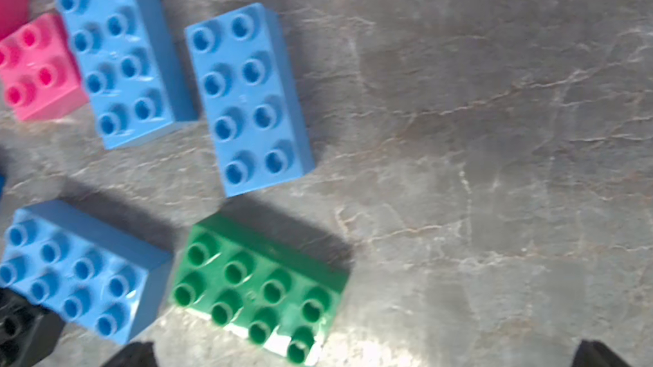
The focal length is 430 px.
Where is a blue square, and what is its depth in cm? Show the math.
Location: (109, 8)
Opposite edges: (80, 68), (171, 38)
Size in pixels = sqrt((171 - 80)^2 + (68 - 38)^2) = 96 px
Actual size: about 3.7 cm
Depth = focal length * actual size / size in pixels = 430 * 3.7 / 96 = 16.6 cm
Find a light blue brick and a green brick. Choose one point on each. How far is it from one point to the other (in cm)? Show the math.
Light blue brick: at (75, 265), depth: about 17.3 cm
Green brick: at (234, 270), depth: about 16.6 cm
Difference across the image: about 6.6 cm
Depth difference = 17.3 - 16.6 = 0.7 cm
Straight-line distance = sqrt(difference across the image^2 + depth difference^2) = sqrt(6.6^2 + 0.7^2) = 6.6 cm
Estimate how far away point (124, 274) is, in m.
0.170
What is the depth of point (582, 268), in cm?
16.6
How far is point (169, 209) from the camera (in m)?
0.191
